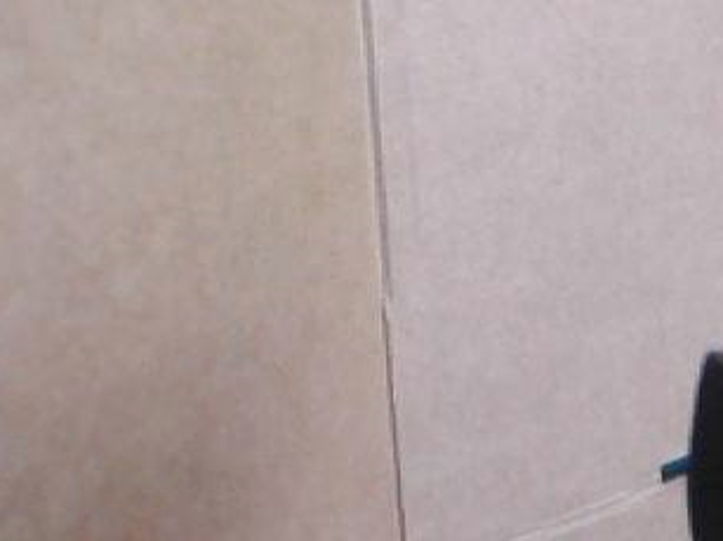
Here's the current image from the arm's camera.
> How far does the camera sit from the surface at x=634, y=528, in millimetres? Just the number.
237
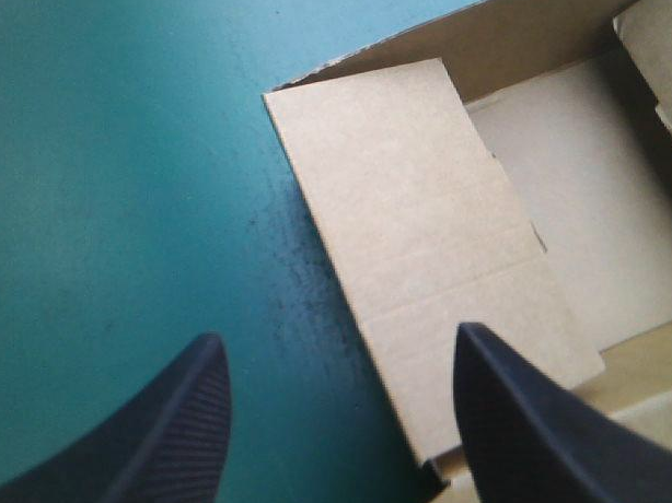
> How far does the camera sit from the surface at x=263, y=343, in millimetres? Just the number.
333
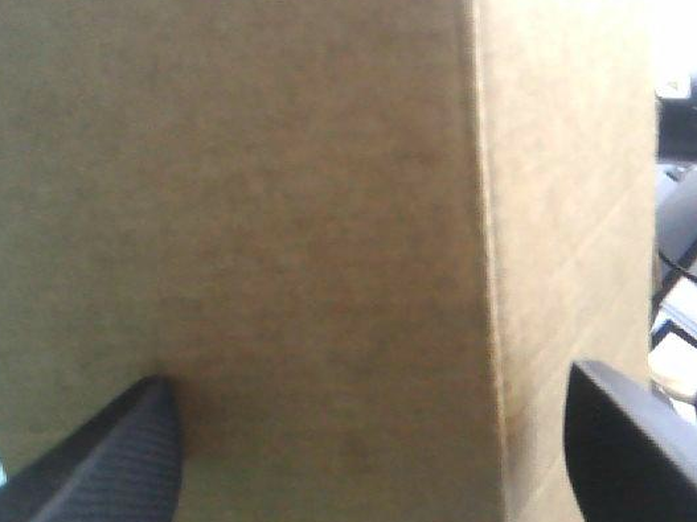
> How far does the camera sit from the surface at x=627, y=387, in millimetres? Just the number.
103
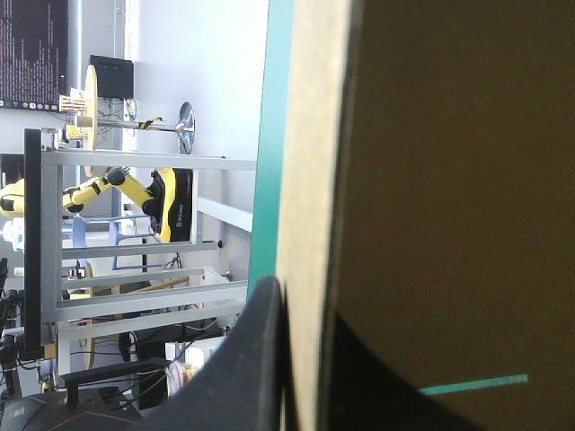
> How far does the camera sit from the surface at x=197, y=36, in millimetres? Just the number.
3320
